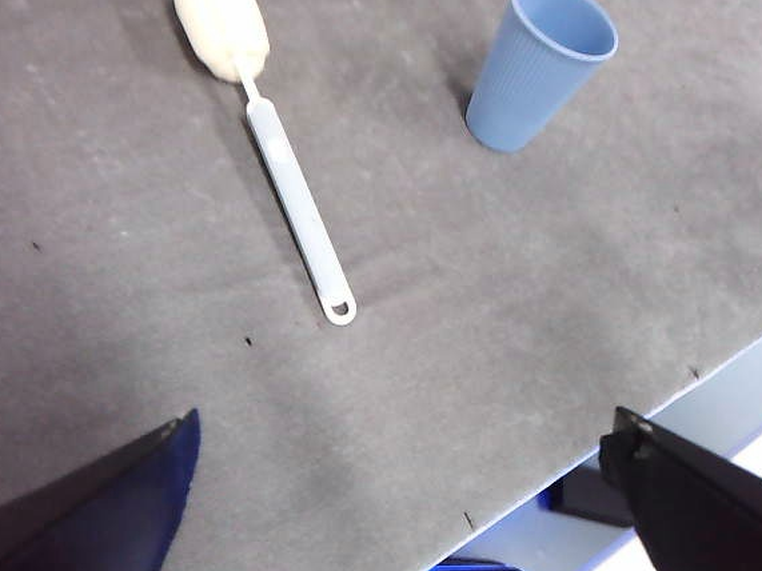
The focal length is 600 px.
Prompt: gripper axis vs the handle: inside 40 mm?
A) No
B) Yes
Response: A) No

Prompt: In the picture from the camera on the wrist, what's the up/down difference between the cup and the gripper's direction line?
A) up 101 mm
B) down 101 mm
Response: A) up 101 mm

Prompt: How far to the left or right of where the gripper is pointing is the cup?
A) right 129 mm
B) left 129 mm
Response: A) right 129 mm

